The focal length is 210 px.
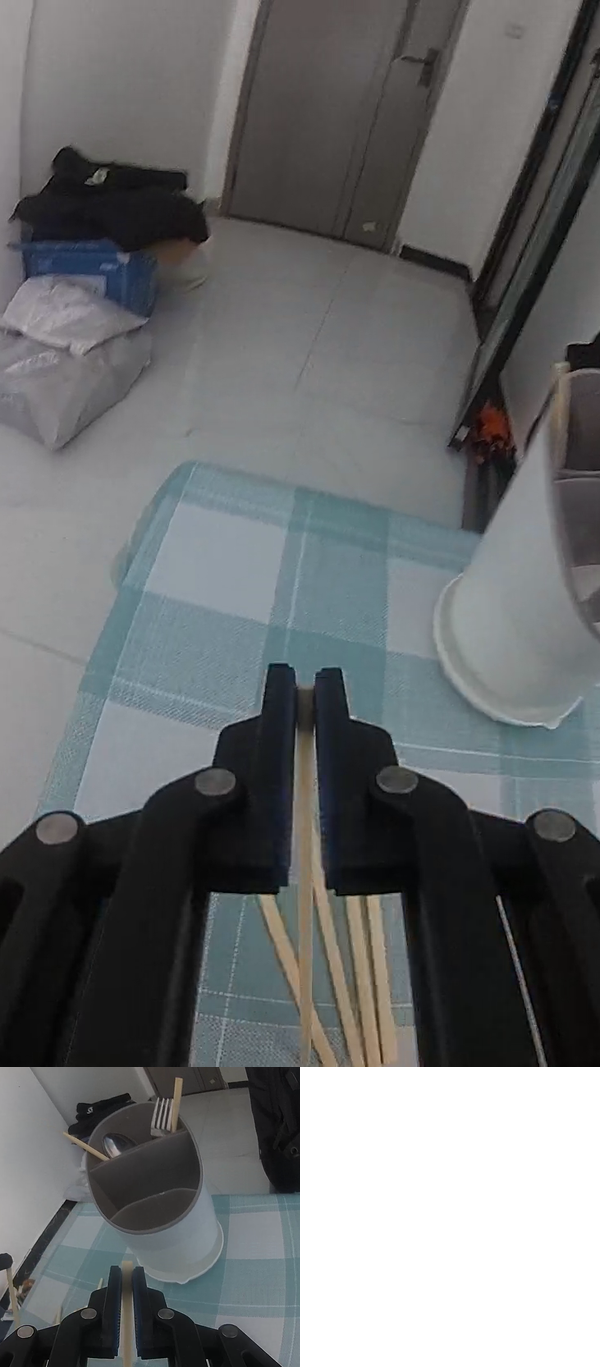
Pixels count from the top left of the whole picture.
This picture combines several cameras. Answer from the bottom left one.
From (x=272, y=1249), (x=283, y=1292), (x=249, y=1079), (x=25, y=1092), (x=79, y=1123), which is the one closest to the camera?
(x=283, y=1292)

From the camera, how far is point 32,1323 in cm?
25.1

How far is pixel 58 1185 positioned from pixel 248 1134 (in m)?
1.242

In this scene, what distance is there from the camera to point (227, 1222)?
0.268m

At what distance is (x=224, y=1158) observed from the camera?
3.416 ft

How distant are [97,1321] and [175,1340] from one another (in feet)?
0.102

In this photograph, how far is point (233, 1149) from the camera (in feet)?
3.490

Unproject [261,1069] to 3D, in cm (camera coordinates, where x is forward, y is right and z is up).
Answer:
(24.1, 19.7, 24.6)

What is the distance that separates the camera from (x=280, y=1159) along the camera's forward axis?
328 mm

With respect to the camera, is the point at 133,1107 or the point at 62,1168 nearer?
the point at 133,1107

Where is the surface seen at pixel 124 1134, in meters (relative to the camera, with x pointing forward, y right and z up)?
(0.209, -0.026, 0.090)

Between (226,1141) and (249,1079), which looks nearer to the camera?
(249,1079)

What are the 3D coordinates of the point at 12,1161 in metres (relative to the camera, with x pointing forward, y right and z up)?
(0.878, -0.720, 0.302)

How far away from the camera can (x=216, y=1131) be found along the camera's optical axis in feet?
4.170

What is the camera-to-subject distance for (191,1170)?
0.633ft

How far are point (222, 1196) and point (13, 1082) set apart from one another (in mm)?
1247

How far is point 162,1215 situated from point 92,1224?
0.745 ft

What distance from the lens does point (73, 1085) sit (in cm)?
121.5

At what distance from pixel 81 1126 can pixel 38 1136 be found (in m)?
0.270

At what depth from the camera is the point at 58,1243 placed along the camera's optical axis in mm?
364

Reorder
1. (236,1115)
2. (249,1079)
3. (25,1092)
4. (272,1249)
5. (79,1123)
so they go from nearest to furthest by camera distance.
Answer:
(272,1249) < (249,1079) < (25,1092) < (79,1123) < (236,1115)

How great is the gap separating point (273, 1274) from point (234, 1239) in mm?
69

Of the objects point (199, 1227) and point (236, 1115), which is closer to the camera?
point (199, 1227)
